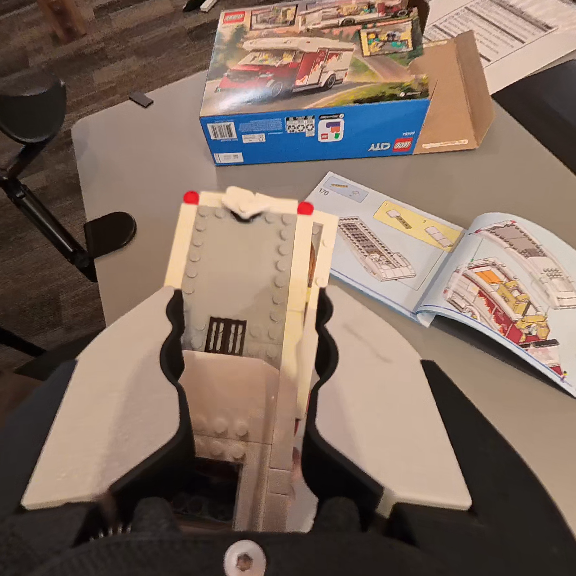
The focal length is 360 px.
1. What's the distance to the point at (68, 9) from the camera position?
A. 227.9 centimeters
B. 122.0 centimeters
A.
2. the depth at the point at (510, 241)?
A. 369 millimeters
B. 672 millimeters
A.
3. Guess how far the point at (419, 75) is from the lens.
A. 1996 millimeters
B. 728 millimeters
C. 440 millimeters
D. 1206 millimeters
C.
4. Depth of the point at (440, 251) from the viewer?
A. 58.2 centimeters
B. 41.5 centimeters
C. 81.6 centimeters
B.
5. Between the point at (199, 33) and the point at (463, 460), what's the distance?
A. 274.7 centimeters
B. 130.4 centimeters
A.
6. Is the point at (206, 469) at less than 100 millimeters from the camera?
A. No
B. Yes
A.
